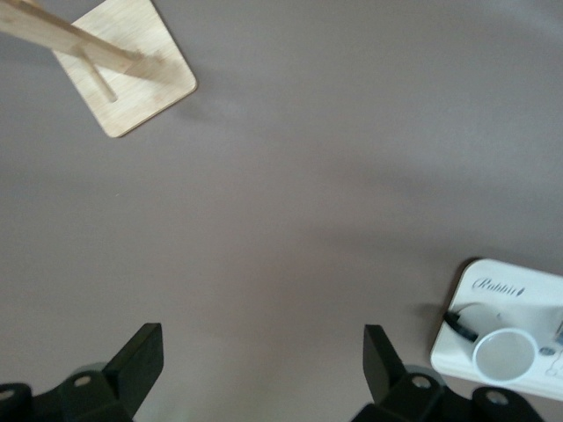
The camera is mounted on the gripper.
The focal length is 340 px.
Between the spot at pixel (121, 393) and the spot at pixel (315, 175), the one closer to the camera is the spot at pixel (121, 393).
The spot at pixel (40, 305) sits 59.5 cm from the camera.
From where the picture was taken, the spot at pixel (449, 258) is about 56.4 cm away.
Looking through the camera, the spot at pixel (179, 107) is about 51.7 cm away.
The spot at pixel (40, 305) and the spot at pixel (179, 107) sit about 42.8 cm from each other.
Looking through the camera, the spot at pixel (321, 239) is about 56.0 cm away.
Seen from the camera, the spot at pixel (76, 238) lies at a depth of 56.7 cm.
